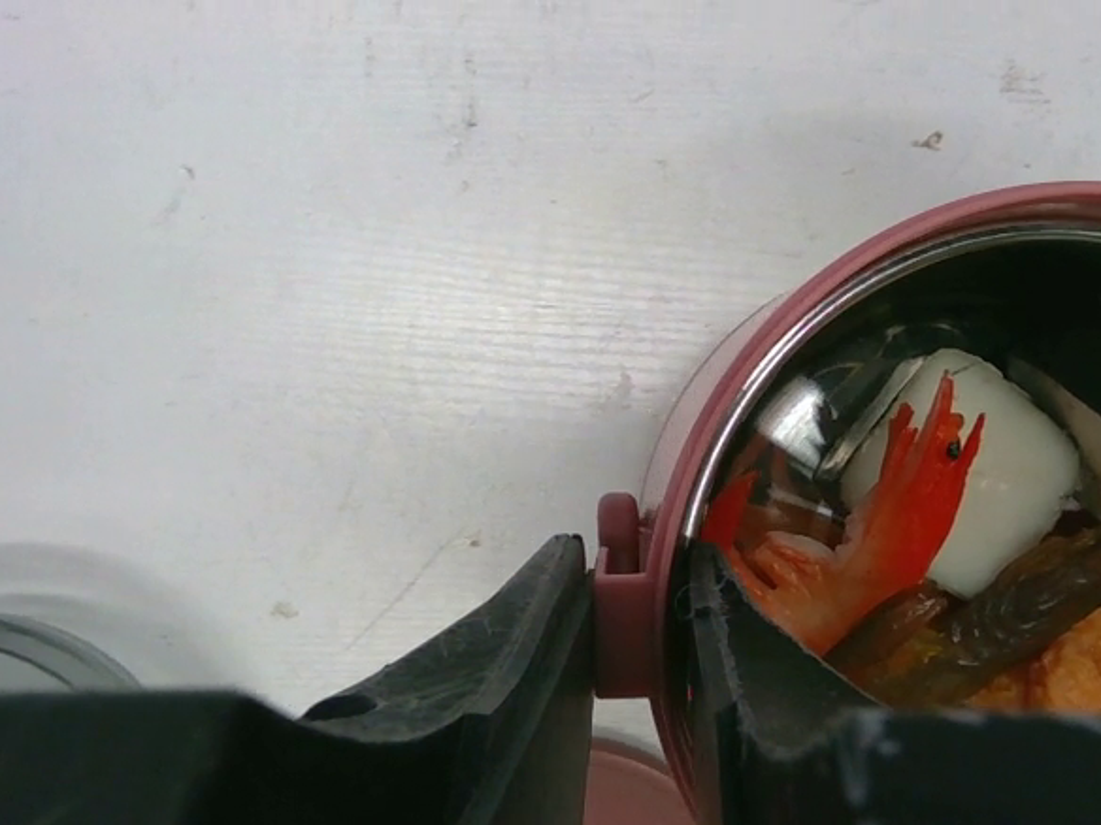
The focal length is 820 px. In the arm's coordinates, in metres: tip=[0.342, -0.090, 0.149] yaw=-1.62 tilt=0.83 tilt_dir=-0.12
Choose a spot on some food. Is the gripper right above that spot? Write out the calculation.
Food: at (973, 566)
Spot straight below the gripper: (638, 554)
Gap right in the image ≈ 0.063 m
Gap up in the image ≈ -0.003 m
Image right, in the arm's axes = (cos(yaw), sin(yaw)) = (cos(-1.62), sin(-1.62)) = (-0.049, -0.999)
Image up, in the arm's axes = (-sin(yaw), cos(yaw)) = (0.999, -0.049)
Move = gap right × image right + gap up × image up = 0.063 × (-0.049, -0.999) + (-0.003) × (0.999, -0.049) = (-0.006, -0.063) m
Goal = tip + move = (0.342, -0.090) + (-0.006, -0.063) = (0.336, -0.153) m
Length of the move = √((-0.006)² + (-0.063)²) = 0.063 m
Lined up (within 0.02 m)? 0.063 ≥ 0.02, so no
